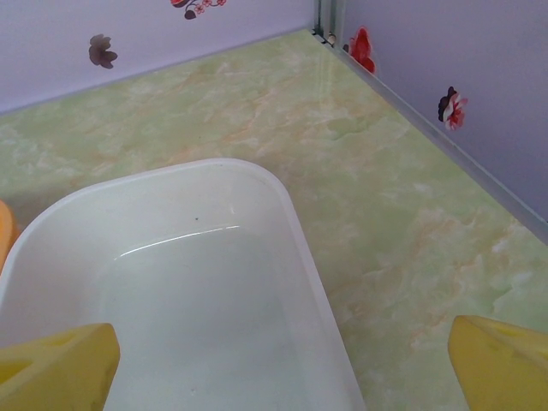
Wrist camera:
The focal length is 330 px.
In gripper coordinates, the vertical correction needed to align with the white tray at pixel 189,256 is 64 mm down.
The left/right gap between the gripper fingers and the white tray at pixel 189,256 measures 66 mm left.
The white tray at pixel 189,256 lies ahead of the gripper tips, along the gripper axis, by 138 mm.
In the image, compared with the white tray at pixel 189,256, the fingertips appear lower.
